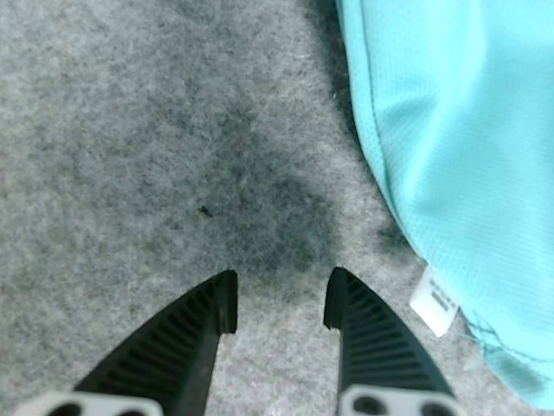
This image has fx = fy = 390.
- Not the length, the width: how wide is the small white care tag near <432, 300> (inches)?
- 0.5 inches.
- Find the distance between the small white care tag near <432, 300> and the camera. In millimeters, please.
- 138 millimeters.
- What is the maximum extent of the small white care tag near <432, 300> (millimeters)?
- 17 millimeters.
